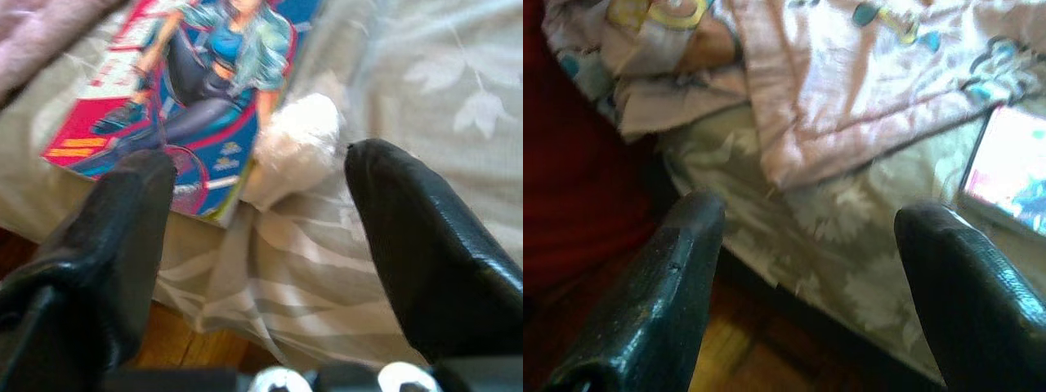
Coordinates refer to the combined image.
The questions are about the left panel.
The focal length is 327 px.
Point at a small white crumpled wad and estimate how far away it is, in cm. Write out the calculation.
Position in the image: (296, 146)
Endpoints: (242, 196), (340, 112)
Apparent size = √((340 − 242)² + (196 − 112)²) = 129 px
True size ≈ 7.2 cm
Depth = focal length × true size ÷ apparent size = 327 × 7.2 ÷ 129 = 18.3 cm
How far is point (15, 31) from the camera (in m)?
0.274
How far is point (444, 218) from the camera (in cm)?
6.1
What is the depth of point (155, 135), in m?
0.218
